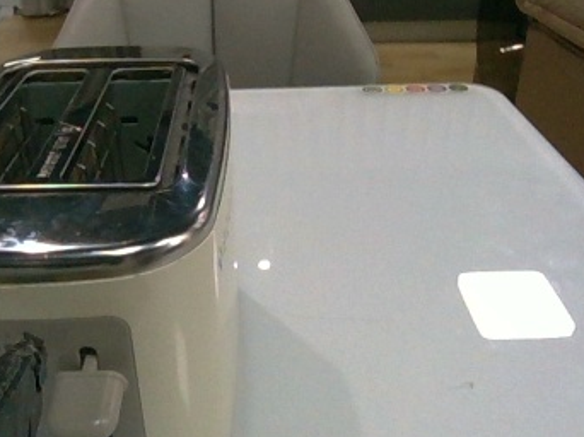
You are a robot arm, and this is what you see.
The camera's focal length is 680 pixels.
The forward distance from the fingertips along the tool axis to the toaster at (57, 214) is 15.2 cm.
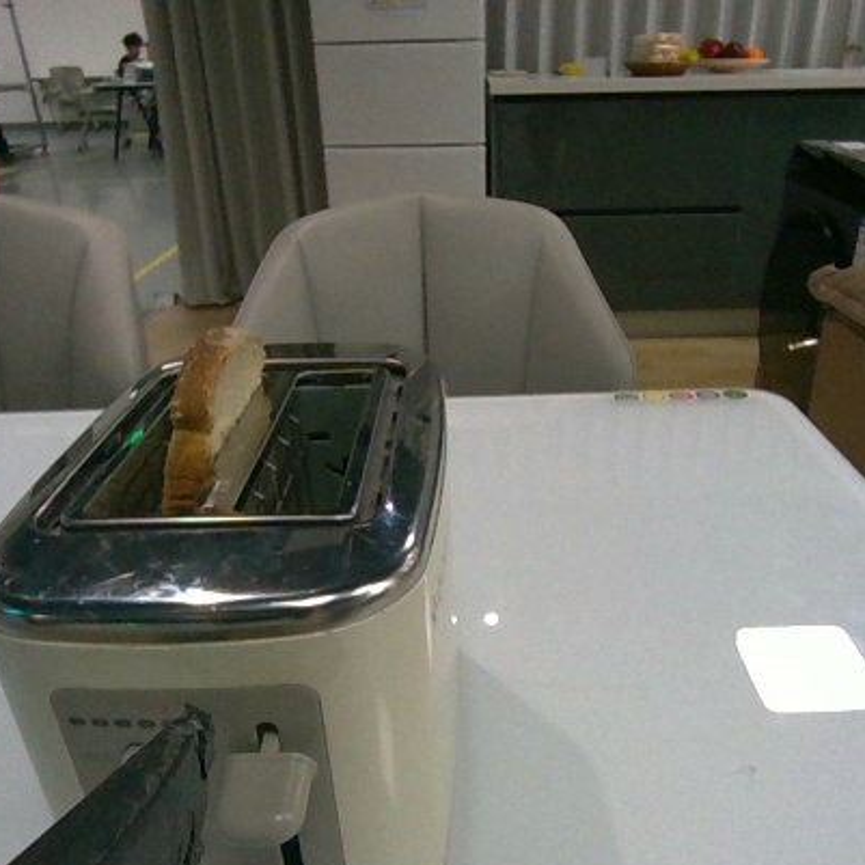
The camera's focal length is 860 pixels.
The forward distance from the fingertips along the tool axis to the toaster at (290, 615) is 12.7 cm.
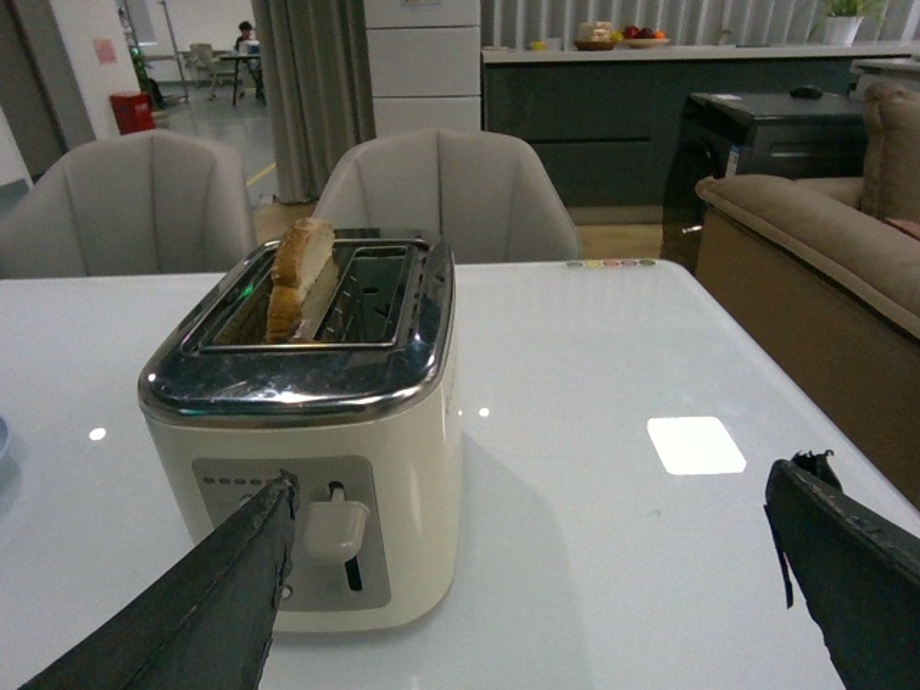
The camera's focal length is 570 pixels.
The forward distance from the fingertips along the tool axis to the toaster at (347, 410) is 12.7 cm.
